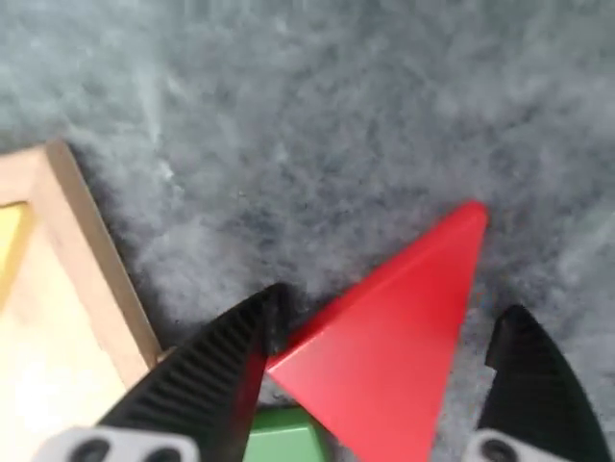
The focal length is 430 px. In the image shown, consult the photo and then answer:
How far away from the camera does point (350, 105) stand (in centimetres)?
9.7

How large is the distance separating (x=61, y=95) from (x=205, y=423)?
3.12 inches

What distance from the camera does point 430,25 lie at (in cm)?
9.0

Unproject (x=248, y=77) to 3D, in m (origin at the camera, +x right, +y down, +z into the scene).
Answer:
(-0.015, -0.034, 0.096)

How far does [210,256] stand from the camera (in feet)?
0.375

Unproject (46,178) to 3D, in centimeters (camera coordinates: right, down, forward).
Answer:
(-6.1, -1.2, 9.9)

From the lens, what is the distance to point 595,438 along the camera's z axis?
0.075 meters

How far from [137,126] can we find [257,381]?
6.7cm

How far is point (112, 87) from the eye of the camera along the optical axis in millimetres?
99

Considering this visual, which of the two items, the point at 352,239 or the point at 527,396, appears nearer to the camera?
the point at 527,396

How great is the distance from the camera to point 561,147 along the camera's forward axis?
9.8 centimetres

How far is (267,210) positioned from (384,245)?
0.031 meters

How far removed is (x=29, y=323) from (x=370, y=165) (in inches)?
4.11

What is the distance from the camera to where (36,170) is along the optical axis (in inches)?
3.84

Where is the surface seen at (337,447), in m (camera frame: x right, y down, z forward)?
(0.007, 0.068, 0.138)

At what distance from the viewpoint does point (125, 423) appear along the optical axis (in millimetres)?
77

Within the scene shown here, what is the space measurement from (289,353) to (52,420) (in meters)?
0.083

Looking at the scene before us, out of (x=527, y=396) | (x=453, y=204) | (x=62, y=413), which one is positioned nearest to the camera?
(x=527, y=396)

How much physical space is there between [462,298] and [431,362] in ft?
0.068

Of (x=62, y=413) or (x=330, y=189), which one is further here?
(x=62, y=413)

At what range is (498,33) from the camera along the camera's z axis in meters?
0.089

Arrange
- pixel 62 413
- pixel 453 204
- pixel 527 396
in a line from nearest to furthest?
pixel 527 396 < pixel 453 204 < pixel 62 413

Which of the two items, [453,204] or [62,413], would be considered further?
[62,413]
